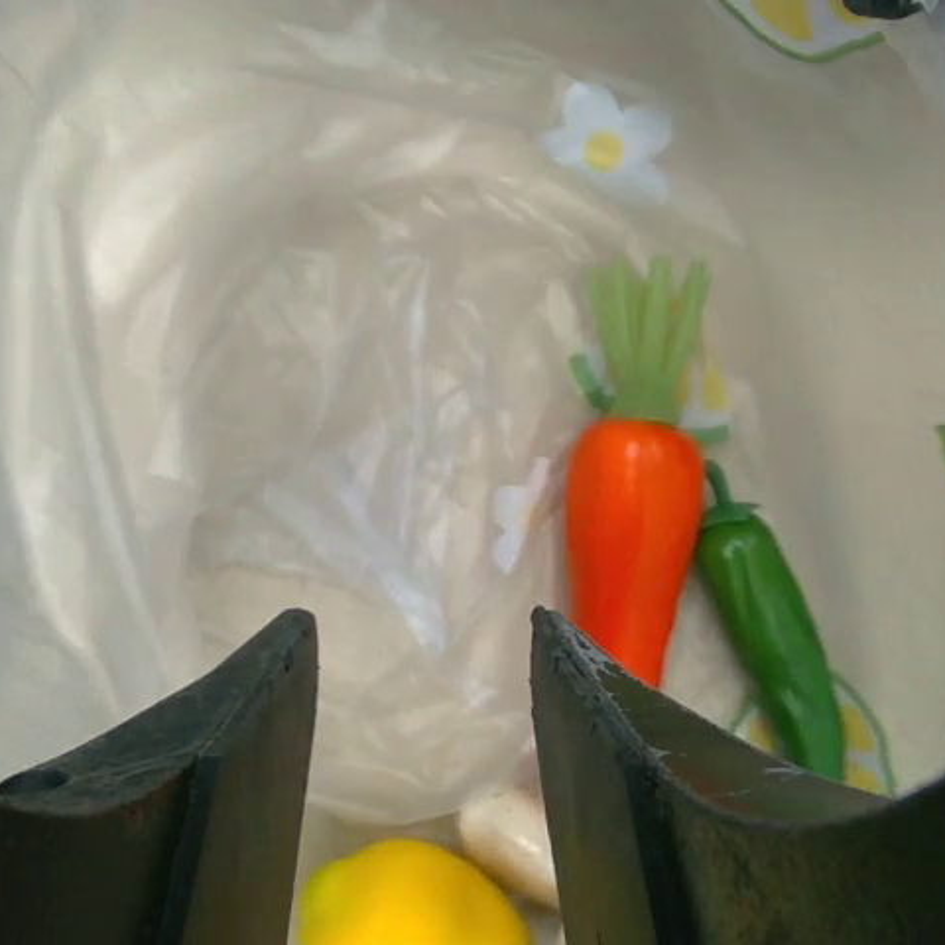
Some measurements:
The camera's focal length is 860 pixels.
The gripper must shift which way to line up with the dark green vegetable at column 747, row 575, left or right?
Answer:
right
By how much should the gripper move forward to bring its tips level with the orange carrot at column 636, row 461? Report lengths in mm. Just the number.
Answer:
108
L/R offset to the orange carrot at column 636, row 461 from the tips? Report lengths in mm. Just the number. Count right as positive.
Answer:
66
Estimate how much forward motion is left before the fingertips draw level with the dark green vegetable at column 747, row 575. Report lengths in mm. Just the number.
Answer:
93
